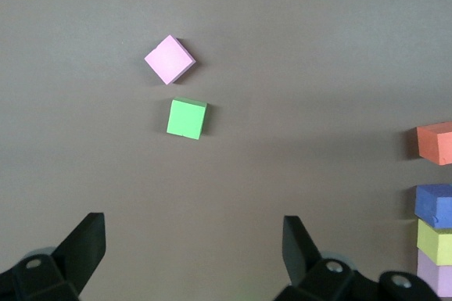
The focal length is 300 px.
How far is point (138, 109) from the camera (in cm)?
59.8
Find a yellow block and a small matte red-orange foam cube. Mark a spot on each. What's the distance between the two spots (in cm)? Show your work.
Yellow block: at (441, 244), depth ≈ 55.9 cm
Small matte red-orange foam cube: at (439, 140), depth ≈ 52.6 cm
Gap across the image ≈ 19.7 cm
Depth gap = 55.9 - 52.6 = 3.3 cm
Distance = sqrt(gap across the image^2 + depth gap^2) = sqrt(19.7^2 + 3.3^2) = 20.0 cm
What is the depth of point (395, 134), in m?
0.59
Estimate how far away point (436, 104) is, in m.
0.57
